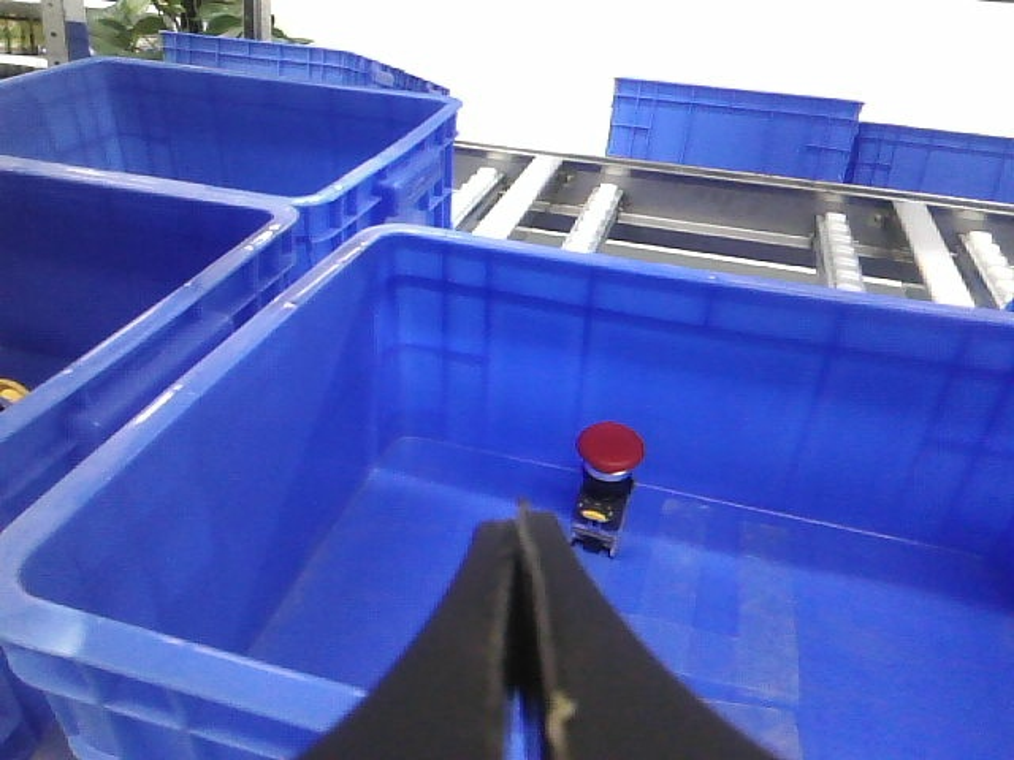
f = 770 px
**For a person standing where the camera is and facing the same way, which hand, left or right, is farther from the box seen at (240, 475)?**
Right

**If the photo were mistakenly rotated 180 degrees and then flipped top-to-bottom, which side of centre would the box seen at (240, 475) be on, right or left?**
Right

